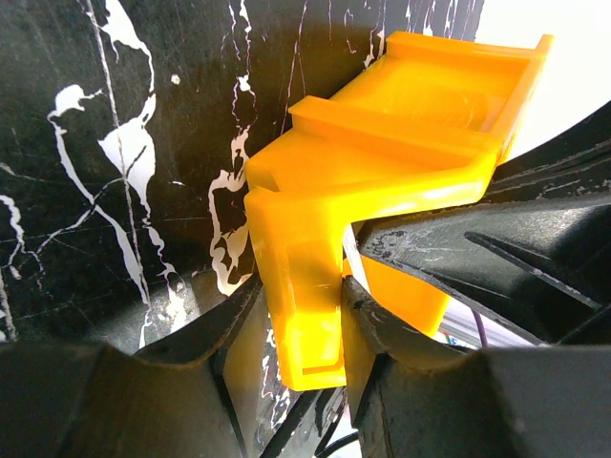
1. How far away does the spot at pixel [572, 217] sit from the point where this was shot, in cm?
about 11.5cm
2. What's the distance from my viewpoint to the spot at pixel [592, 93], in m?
about 0.438m
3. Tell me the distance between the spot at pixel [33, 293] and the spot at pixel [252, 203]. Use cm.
about 5.7cm
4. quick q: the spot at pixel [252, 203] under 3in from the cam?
nope
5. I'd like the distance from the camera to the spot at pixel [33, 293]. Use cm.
about 8.5cm
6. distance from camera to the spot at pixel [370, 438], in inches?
about 3.3in
